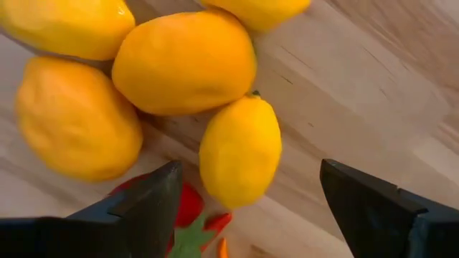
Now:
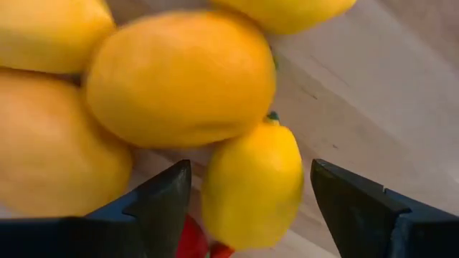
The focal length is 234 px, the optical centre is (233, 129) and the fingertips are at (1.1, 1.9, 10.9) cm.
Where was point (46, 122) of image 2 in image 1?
[83, 94]
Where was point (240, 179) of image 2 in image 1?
[230, 142]
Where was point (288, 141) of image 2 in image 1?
[267, 110]
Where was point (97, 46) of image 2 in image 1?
[122, 38]
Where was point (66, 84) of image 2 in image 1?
[96, 70]
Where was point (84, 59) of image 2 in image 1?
[112, 48]
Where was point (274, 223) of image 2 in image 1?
[259, 180]
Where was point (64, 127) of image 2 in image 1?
[96, 98]
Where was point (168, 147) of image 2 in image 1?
[175, 112]
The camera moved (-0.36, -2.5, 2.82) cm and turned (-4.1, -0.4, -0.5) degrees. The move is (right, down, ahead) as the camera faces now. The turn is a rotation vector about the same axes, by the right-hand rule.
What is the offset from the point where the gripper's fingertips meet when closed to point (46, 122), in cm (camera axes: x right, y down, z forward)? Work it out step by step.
Same point in image 1: (83, 94)
Lens distortion: small
Without the rotation = (83, 94) rotated by (4.1, 0.4, 0.5) degrees = (84, 76)
Disparity in y = 76 − 122 = -46 px
Pixels from centre = 76 − 129 = -53 px
Depth = (focal length × move down − pixels from centre × move ahead) ÷ disparity = (234 × (-2.5) − (-53) × 2.82) ÷ (-46) = (-585 − (-149.46)) ÷ (-46) = -435.54 ÷ (-46) = 9.5 cm
Right of the camera = (x − centre x) × depth ÷ focal length = (46 − 233) × 9.5 ÷ 234 = -7.6 cm
Down from the camera = (y − centre y) × depth ÷ focal length = (122 − 129) × 9.5 ÷ 234 = -0.3 cm
From the fingertips = (right, down, depth) − fingertips = (-7.6, -0.3, 9.5) − (1.1, 1.9, 10.9) = (-8.7, -2.2, -1.4) cm
Between the fingers? no
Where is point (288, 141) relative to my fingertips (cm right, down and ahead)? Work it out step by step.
Same point in image 1: (267, 110)
Lens distortion: small
Without the rotation = (267, 110) rotated by (4.1, 0.4, 0.5) degrees = (269, 93)
Disparity in y = 93 − 141 = -48 px
Pixels from centre = 93 − 129 = -36 px
Depth = (focal length × move down − pixels from centre × move ahead) ÷ disparity = (234 × (-2.5) − (-36) × 2.82) ÷ (-48) = (-585 − (-101.52)) ÷ (-48) = -483.48 ÷ (-48) = 10.1 cm
Right of the camera = (x − centre x) × depth ÷ focal length = (288 − 233) × 10.1 ÷ 234 = 2.4 cm
Down from the camera = (y − centre y) × depth ÷ focal length = (141 − 129) × 10.1 ÷ 234 = 0.5 cm
From the fingertips = (right, down, depth) − fingertips = (2.4, 0.5, 10.1) − (1.1, 1.9, 10.9) = (1.3, -1.4, -0.8) cm
Between the fingers? maybe
